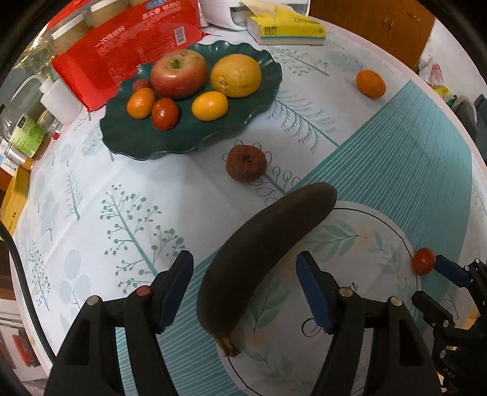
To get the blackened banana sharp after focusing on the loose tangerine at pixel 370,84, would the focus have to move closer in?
yes

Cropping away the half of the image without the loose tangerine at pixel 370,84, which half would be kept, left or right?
right

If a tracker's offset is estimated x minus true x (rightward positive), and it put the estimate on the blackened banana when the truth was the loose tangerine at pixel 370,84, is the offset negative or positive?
negative

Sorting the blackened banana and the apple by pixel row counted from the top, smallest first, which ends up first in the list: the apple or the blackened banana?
the apple

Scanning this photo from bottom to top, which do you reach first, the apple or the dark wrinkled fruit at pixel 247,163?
the dark wrinkled fruit

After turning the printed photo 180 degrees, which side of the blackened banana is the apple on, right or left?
right

